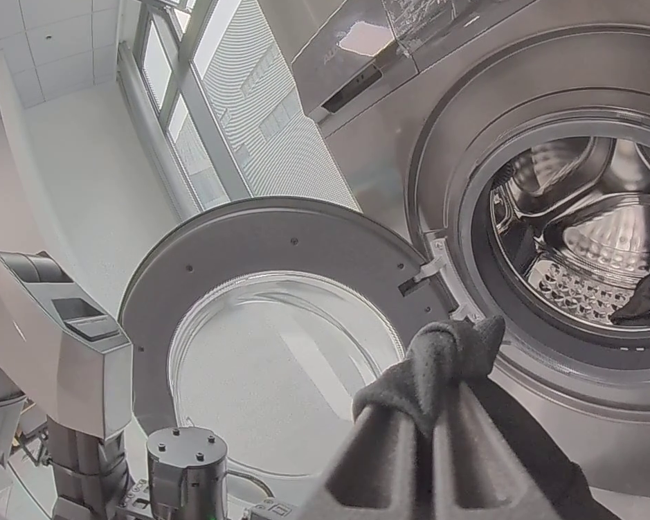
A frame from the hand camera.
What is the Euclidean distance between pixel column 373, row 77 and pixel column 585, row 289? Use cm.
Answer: 50.8 cm
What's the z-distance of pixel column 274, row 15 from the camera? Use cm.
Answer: 114.6 cm
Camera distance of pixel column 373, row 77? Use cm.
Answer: 35.8 cm
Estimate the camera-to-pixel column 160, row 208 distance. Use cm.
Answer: 362.2 cm
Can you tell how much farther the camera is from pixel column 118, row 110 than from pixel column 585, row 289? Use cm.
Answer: 302.1 cm
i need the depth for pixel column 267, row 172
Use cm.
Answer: 237.9 cm
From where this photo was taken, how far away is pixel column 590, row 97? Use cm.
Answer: 20.8 cm
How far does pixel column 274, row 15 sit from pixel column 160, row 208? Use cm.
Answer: 290.0 cm
